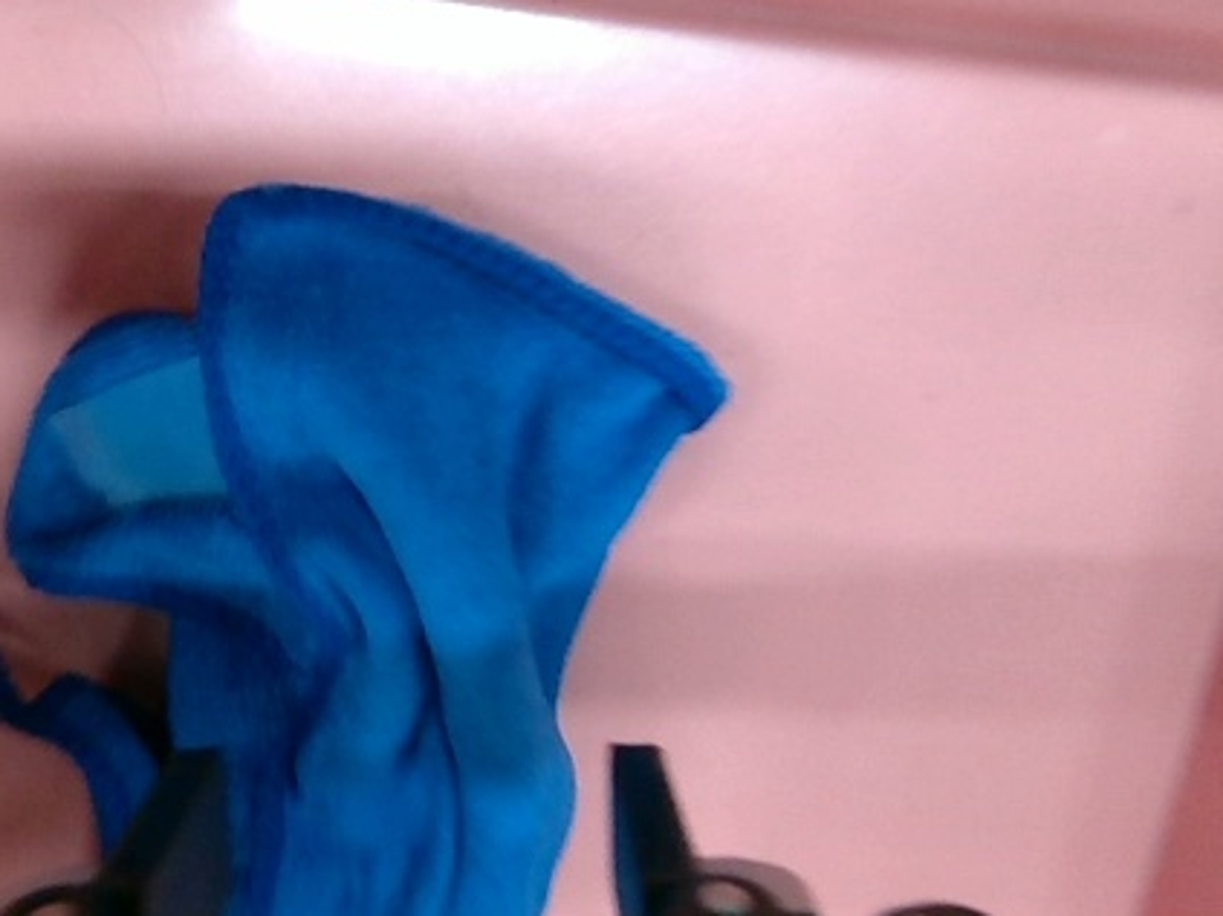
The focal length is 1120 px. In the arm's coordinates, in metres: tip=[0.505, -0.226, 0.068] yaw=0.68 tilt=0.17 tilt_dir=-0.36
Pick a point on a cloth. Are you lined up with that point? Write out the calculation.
Cloth: at (383, 533)
Spot straight below the gripper: (409, 685)
Gap right in the picture ≈ -0.004 m
Gap up in the picture ≈ 0.030 m
Picture right, in the arm's axes = (cos(yaw), sin(yaw)) = (cos(0.68), sin(0.68)) = (0.778, 0.629)
Picture up, in the arm's axes = (-sin(yaw), cos(yaw)) = (-0.629, 0.778)
Move = gap right × picture right + gap up × picture up = -0.004 × (0.778, 0.629) + 0.030 × (-0.629, 0.778) = (-0.022, 0.021) m
Target = tip + move = (0.505, -0.226) + (-0.022, 0.021) = (0.483, -0.205) m
Length of the move = √((-0.022)² + 0.021²) = 0.030 m
Lined up (within 0.02 m)? 0.030 ≥ 0.02, so no
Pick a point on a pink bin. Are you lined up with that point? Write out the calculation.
Pink bin: at (946, 420)
Spot straight below the gripper: (409, 685)
Gap right in the picture ≈ 0.112 m
Gap up in the picture ≈ 0.035 m
Picture right, in the arm's axes = (cos(yaw), sin(yaw)) = (cos(0.68), sin(0.68)) = (0.778, 0.629)
Picture up, in the arm's axes = (-sin(yaw), cos(yaw)) = (-0.629, 0.778)
Move = gap right × picture right + gap up × picture up = 0.112 × (0.778, 0.629) + 0.035 × (-0.629, 0.778) = (0.065, 0.098) m
Target = tip + move = (0.505, -0.226) + (0.065, 0.098) = (0.570, -0.128) m
Length of the move = √(0.065² + 0.098²) = 0.118 m
Lined up (within 0.02 m)? 0.118 ≥ 0.02, so no
